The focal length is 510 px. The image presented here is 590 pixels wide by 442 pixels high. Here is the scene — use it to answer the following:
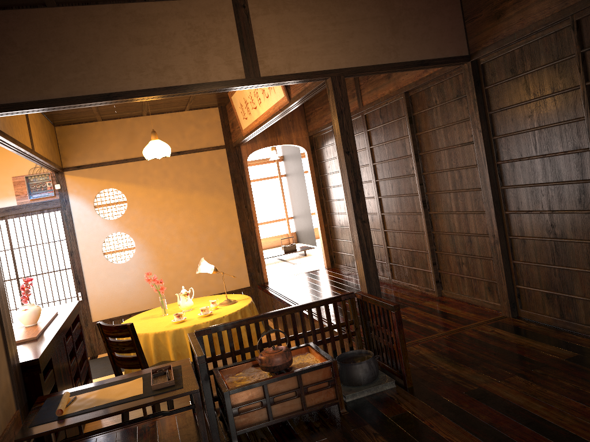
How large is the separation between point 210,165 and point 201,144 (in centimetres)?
32

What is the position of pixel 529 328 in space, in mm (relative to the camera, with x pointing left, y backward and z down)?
(-1682, -3659, 876)

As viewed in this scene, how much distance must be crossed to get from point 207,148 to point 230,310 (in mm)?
3049

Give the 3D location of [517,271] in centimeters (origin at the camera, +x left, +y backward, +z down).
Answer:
(-170, -391, 50)

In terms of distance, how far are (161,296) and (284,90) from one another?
2.36 meters

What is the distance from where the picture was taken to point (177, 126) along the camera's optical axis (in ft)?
23.2

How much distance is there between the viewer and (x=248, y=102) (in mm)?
5708

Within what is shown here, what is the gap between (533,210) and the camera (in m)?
3.63

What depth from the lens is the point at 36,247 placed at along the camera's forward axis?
26.9 ft

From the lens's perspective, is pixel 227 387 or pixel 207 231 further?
pixel 207 231

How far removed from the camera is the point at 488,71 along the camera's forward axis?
382 cm

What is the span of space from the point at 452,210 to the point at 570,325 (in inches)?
56.0

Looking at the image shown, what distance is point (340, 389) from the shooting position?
2.83 metres

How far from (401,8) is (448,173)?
4.99ft

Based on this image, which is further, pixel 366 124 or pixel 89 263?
pixel 89 263

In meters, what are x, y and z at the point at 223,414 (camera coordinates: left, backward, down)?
(0.40, -2.90, 1.18)

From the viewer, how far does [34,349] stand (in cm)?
336

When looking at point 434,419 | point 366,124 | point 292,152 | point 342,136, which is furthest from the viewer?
point 292,152

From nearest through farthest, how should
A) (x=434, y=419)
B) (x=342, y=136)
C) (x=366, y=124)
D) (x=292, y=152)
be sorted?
(x=434, y=419) → (x=342, y=136) → (x=366, y=124) → (x=292, y=152)

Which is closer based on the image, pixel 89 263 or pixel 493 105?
pixel 493 105

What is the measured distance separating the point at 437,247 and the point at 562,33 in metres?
2.32

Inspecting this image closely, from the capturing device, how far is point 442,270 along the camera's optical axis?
4902 mm

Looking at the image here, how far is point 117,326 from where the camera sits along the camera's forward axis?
3.74 m
